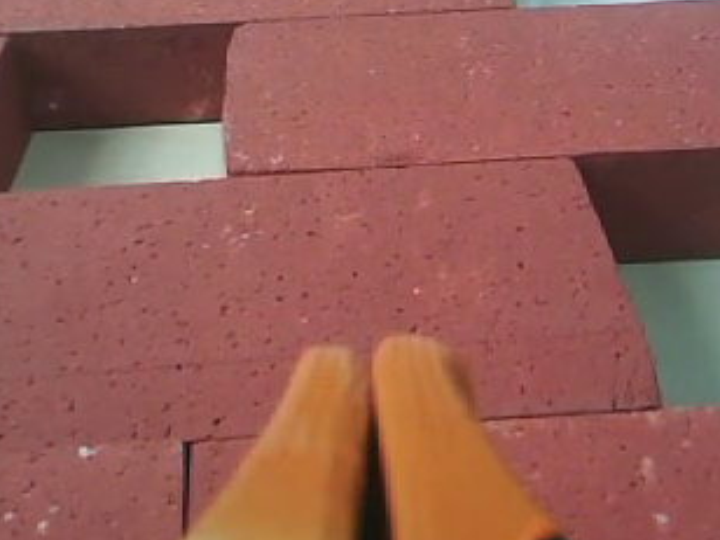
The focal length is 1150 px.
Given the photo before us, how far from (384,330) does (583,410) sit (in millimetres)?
60

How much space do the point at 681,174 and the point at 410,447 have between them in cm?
33.2

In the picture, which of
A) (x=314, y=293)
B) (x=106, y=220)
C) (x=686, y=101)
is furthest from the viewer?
(x=686, y=101)

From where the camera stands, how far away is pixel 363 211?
37.6 centimetres

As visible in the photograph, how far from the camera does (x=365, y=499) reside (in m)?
0.099

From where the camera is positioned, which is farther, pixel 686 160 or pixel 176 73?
pixel 176 73

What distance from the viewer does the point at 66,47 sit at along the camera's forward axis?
1.635 feet

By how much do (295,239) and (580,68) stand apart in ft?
0.494

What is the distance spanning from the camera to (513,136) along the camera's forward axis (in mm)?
411

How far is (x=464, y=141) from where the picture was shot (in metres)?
0.409

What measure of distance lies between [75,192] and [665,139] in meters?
0.206

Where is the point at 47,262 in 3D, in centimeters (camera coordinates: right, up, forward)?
(-9.6, 0.3, 36.1)

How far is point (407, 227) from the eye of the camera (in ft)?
1.208

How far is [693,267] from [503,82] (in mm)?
99

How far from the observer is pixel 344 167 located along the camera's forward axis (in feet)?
1.309

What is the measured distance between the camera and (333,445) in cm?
9.6

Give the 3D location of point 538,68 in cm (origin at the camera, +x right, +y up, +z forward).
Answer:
(7.1, 7.9, 44.7)

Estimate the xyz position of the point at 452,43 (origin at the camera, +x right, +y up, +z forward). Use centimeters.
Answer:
(3.8, 9.3, 46.8)

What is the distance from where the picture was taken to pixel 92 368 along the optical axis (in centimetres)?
32.5

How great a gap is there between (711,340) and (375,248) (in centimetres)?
12.5

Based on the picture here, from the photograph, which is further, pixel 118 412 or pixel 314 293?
pixel 314 293

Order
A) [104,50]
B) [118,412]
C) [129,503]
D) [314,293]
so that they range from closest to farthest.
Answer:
[129,503] < [118,412] < [314,293] < [104,50]

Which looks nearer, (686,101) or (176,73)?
(686,101)
